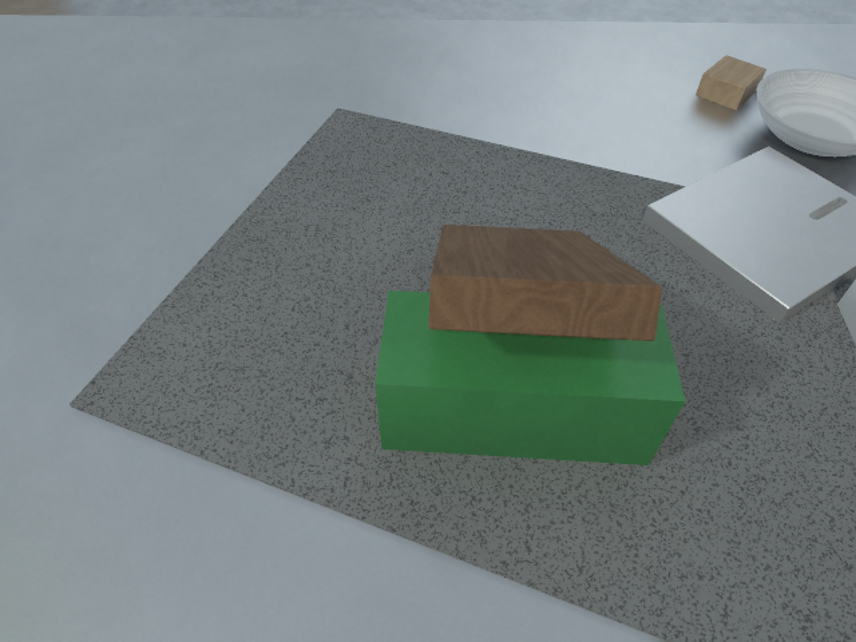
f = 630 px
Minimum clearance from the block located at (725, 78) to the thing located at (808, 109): 0.9 cm
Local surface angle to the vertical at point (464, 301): 34 degrees
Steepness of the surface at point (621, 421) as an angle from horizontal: 90 degrees
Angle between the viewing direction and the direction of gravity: 40 degrees
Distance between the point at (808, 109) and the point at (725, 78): 5.9 cm
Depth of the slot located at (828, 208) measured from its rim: 0.7 cm
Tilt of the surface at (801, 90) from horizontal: 52 degrees
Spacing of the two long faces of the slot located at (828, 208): 0.6 cm
